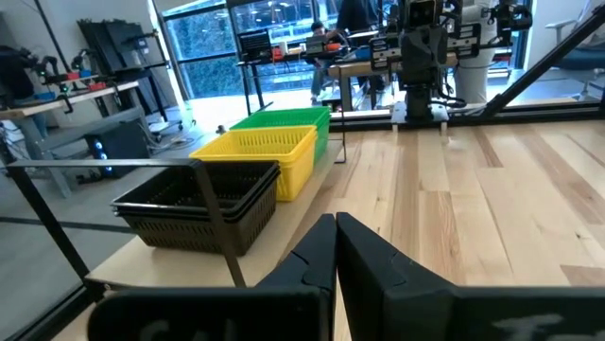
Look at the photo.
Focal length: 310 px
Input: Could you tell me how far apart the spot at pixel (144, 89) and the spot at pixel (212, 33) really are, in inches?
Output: Roughly 48.4in
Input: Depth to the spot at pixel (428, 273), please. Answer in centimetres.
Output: Roughly 6.4cm
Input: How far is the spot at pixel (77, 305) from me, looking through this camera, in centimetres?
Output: Roughly 33.9cm
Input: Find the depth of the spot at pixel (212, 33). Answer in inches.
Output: Roughly 167.3in
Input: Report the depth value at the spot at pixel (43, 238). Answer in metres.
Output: Roughly 2.256m
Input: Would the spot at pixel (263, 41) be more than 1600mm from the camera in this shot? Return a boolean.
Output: True
